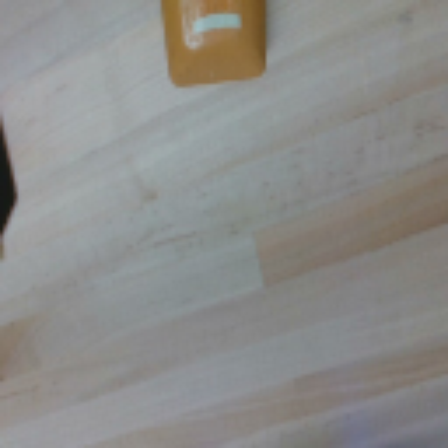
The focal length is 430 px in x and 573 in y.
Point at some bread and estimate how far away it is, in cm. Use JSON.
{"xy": [218, 40], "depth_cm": 18.7}
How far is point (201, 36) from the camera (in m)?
0.186
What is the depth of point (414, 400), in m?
0.329
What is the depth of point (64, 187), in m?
0.247
